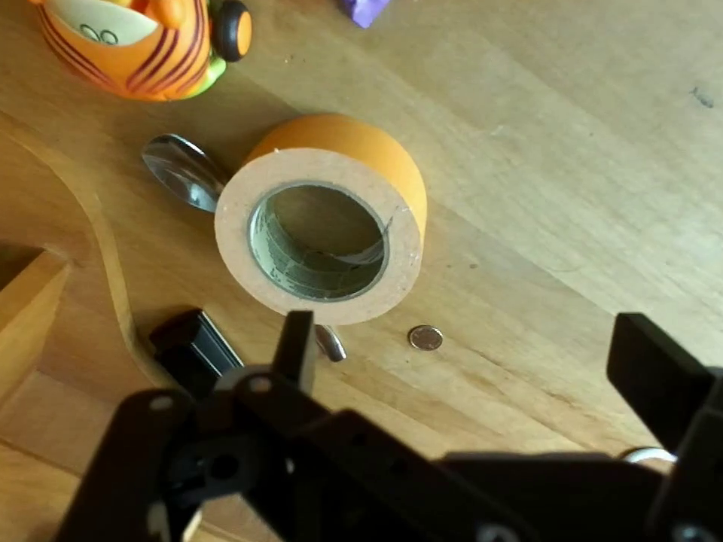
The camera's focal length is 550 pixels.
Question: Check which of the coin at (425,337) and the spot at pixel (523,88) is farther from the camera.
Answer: The coin at (425,337).

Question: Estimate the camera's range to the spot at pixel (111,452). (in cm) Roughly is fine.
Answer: Approximately 9 centimeters.

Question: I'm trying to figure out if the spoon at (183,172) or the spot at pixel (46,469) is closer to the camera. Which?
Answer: The spot at pixel (46,469).

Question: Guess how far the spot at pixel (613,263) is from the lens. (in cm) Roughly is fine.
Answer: Approximately 34 centimeters.

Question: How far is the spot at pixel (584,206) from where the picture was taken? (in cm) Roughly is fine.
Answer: Approximately 32 centimeters.

